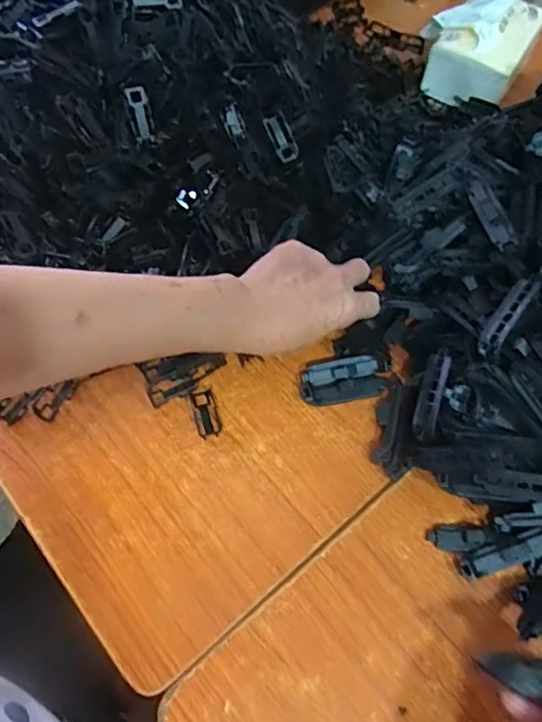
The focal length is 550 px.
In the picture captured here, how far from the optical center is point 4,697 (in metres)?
0.40

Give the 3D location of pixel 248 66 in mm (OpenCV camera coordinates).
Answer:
(-18, -238, 448)

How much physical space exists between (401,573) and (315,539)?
0.217 ft

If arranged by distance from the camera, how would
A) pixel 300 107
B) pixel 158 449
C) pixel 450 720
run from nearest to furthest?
pixel 450 720 < pixel 158 449 < pixel 300 107

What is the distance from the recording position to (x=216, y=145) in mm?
470

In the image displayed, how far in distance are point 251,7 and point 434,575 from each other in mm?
486

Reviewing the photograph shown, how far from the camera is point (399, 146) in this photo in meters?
0.52

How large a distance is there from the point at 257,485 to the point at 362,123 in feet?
1.13

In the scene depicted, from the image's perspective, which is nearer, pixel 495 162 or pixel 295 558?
pixel 295 558

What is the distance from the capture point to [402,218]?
0.48 meters

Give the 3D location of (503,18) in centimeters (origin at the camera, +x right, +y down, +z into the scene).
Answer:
(24.9, -36.6, 59.3)

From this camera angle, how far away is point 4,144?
0.46m

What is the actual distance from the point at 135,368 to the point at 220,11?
0.30 metres

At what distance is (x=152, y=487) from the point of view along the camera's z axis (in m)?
0.42

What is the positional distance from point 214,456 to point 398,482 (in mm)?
144

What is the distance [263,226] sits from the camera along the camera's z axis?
49.0cm

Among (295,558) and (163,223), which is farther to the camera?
(163,223)

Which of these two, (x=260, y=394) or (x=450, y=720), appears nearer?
(x=450, y=720)

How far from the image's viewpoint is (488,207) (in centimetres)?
42.7

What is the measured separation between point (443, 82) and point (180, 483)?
1.690ft

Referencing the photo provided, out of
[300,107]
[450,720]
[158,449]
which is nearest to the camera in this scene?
[450,720]

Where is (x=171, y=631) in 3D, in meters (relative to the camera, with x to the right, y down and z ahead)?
(-0.068, 0.184, 0.377)

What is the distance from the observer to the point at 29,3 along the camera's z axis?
0.45 metres
